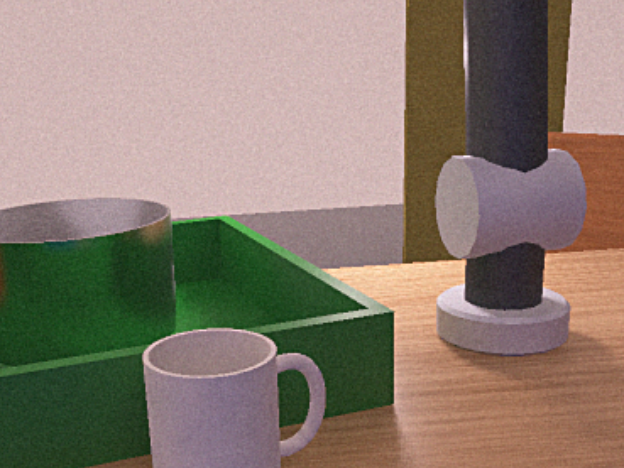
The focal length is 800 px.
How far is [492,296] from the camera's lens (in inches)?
27.89

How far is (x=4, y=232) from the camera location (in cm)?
79.8

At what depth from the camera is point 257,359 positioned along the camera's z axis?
48.1cm

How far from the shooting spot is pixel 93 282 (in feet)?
2.19

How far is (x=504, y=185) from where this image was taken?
67.5 cm

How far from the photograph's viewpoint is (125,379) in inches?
20.22

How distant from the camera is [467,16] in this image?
2.284 ft

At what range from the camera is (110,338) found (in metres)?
0.69
